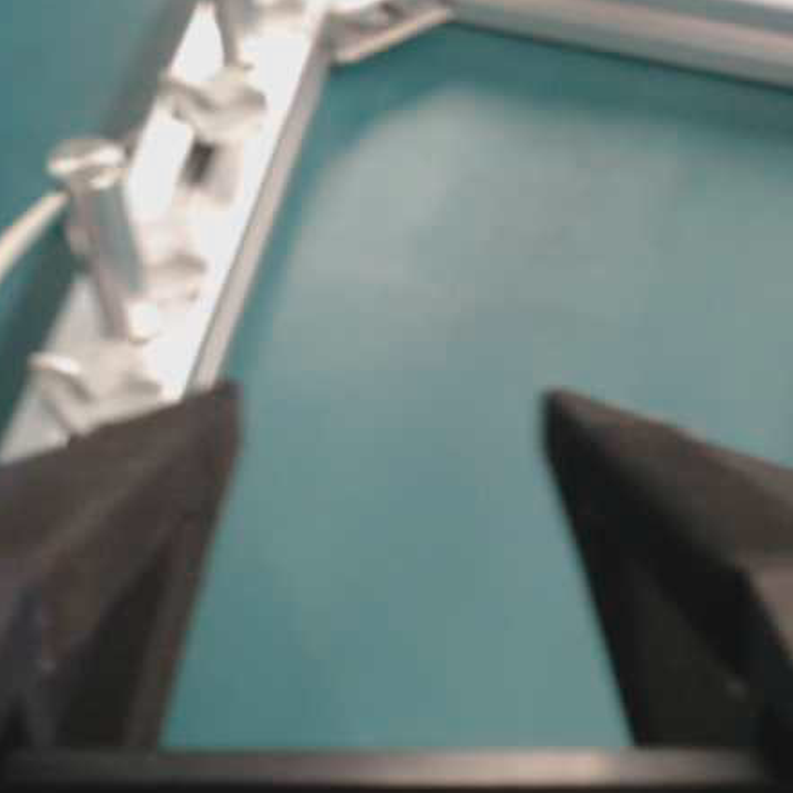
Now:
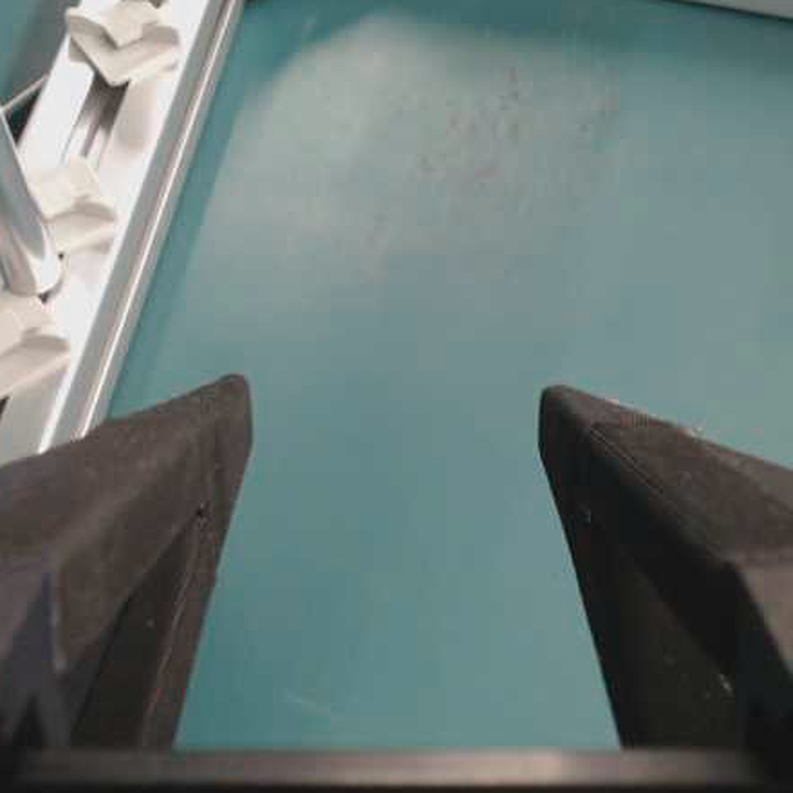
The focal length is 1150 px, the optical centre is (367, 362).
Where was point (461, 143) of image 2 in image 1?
[535, 207]
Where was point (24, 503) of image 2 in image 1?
on the gripper
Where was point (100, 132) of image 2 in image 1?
[194, 189]
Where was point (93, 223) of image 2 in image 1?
[188, 273]
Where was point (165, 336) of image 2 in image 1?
[249, 385]
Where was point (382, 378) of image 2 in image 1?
[459, 430]
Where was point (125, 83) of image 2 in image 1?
[216, 144]
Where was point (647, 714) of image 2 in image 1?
on the gripper
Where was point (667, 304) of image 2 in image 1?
[737, 364]
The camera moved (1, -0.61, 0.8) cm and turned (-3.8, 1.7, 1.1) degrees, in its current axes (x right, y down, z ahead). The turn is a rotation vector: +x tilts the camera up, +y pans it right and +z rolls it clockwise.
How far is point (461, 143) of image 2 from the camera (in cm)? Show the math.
Same point in image 1: (535, 207)
Lens distortion: small
Without the rotation = (535, 207) rotated by (3.8, -1.7, -1.1) degrees = (498, 126)
Parallax in x = 498 - 461 = 37 px
Pixels from centre = 498 - 367 = 131 px
Depth = (focal length * move right - pixels from centre * move ahead) / parallax = (1150 * 1 - 131 * 0.8) / 37 = (1150 - 104.8) / 37 = 1045.2 / 37 = 28.2 cm
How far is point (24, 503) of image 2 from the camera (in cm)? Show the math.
Same point in image 1: it moves with the camera, so can't triangulate
Estimated depth ~ 10.5 cm
